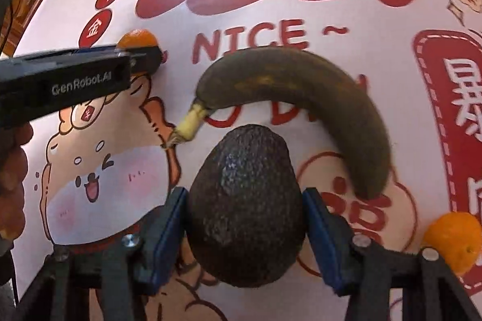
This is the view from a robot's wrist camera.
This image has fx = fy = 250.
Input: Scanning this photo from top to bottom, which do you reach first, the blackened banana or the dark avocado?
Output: the blackened banana
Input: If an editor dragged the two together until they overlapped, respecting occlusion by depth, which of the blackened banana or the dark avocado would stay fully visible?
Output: the dark avocado
